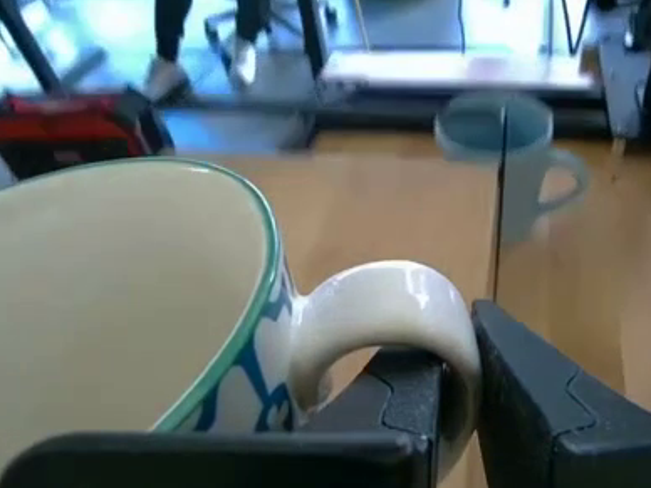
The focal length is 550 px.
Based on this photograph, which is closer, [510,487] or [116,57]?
[510,487]

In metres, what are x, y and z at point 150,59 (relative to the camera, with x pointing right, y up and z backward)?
(-0.900, 0.964, -2.943)

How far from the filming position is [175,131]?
2.358 m

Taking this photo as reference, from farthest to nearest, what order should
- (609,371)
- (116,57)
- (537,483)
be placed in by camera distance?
(116,57)
(609,371)
(537,483)

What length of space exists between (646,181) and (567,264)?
0.435 ft

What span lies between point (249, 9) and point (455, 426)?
8.696 ft

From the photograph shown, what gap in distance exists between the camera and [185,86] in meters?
2.642

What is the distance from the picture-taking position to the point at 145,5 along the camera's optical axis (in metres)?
3.555

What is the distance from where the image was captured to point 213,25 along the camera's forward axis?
2.987 metres

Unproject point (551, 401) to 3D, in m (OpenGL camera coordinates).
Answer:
(0.027, -0.019, -0.063)

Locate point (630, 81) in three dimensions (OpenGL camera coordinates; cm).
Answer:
(32.1, 17.2, -52.9)

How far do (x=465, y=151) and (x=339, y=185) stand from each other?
0.128 m

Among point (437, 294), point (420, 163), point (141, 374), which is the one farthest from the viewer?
point (420, 163)

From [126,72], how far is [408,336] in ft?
10.132

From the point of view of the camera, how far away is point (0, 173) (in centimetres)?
241.4

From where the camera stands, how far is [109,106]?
1.800 metres

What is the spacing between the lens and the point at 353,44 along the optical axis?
2.689 meters

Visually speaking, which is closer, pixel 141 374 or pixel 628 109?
pixel 141 374

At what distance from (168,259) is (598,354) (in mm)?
319

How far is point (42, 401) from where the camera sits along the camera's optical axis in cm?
12.8

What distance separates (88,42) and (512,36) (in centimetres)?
235.5

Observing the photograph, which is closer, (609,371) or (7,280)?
(7,280)

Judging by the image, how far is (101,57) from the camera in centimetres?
305.3
